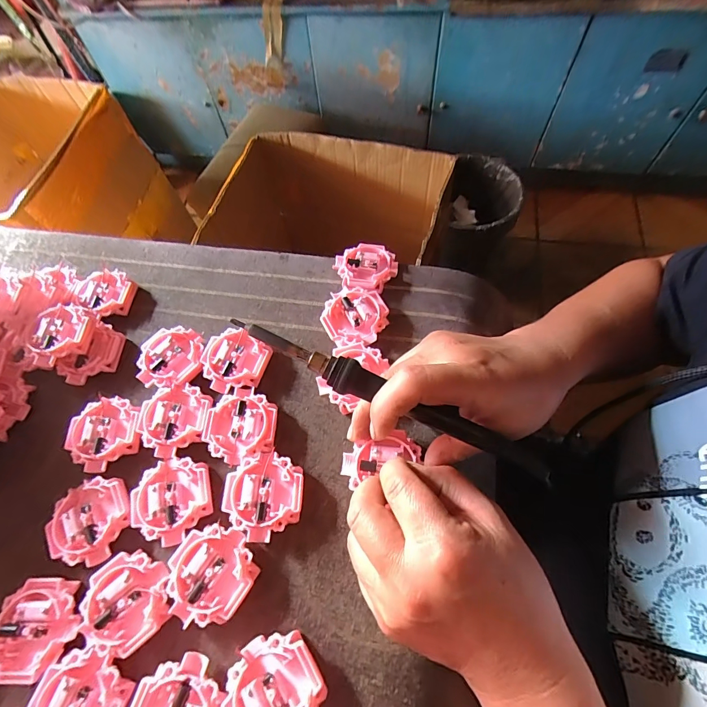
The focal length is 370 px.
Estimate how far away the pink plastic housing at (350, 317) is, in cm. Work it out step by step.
Opposite edges: (320, 319), (388, 319)
True span: about 5.6 cm
Span in the image = 388 - 320 = 68 px
Depth = focal length * true span / span in the image = 370 * 5.6 / 68 = 30.5 cm
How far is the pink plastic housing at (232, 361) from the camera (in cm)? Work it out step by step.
Opposite edges: (201, 359), (270, 358)
True span: about 5.5 cm
Span in the image = sqrt((270 - 201)^2 + (359 - 358)^2) = 69 px
Depth = focal length * true span / span in the image = 370 * 5.5 / 69 = 29.5 cm
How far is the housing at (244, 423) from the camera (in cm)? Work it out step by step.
Opposite edges: (239, 389), (239, 464)
True span: about 5.5 cm
Span in the image = 464 - 389 = 75 px
Depth = focal length * true span / span in the image = 370 * 5.5 / 75 = 27.1 cm
